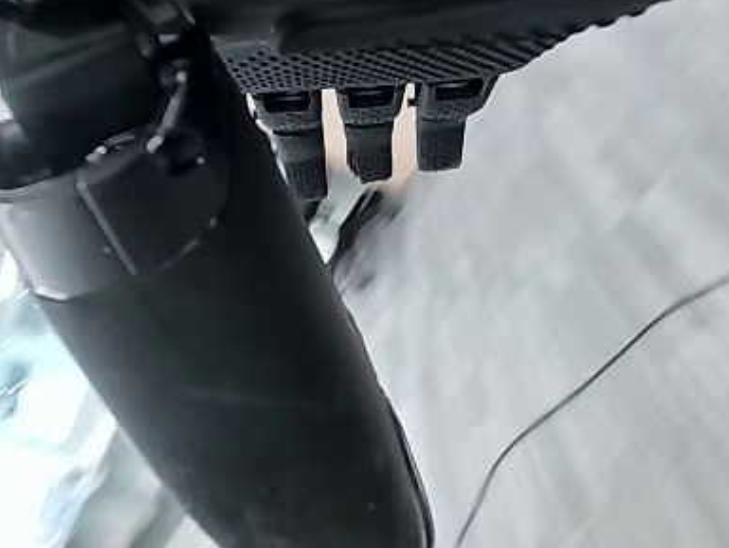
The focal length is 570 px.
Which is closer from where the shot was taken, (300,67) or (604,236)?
(300,67)

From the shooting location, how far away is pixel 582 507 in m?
0.86

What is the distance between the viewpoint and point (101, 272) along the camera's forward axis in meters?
0.06

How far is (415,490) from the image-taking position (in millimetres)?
87

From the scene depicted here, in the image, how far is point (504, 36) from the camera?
70mm

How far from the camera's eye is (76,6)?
0.05 metres

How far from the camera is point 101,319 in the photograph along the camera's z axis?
5.9 cm

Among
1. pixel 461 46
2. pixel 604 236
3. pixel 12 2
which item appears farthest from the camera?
pixel 604 236

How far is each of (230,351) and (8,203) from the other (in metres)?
0.03

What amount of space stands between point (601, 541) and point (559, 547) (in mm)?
68

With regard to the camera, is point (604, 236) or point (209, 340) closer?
point (209, 340)

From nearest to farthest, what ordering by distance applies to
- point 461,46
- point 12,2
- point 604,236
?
point 12,2 < point 461,46 < point 604,236

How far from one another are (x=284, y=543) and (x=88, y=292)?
43 mm

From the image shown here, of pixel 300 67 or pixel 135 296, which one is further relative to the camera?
pixel 300 67

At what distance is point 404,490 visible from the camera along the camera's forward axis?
8.3 cm

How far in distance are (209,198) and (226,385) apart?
0.85 inches

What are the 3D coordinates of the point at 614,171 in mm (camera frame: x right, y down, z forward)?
(422, -177, 1031)

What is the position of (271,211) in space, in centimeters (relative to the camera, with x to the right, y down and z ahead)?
(-1.0, -0.7, 6.4)

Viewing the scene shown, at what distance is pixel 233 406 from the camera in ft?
0.22

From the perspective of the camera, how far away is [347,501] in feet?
0.25

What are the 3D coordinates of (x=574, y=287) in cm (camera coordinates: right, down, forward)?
(34.7, 2.0, 101.6)

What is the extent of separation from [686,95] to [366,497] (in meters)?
1.06
